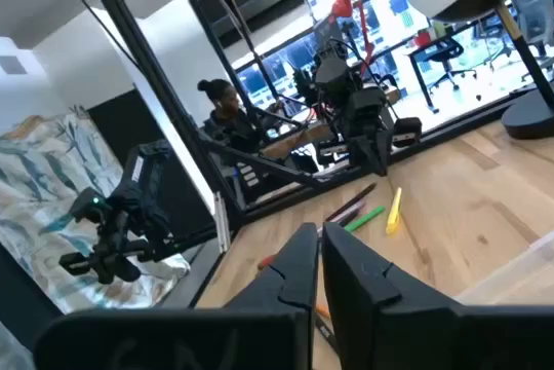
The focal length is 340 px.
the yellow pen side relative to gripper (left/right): Right
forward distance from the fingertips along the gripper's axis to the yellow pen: 37.7 cm
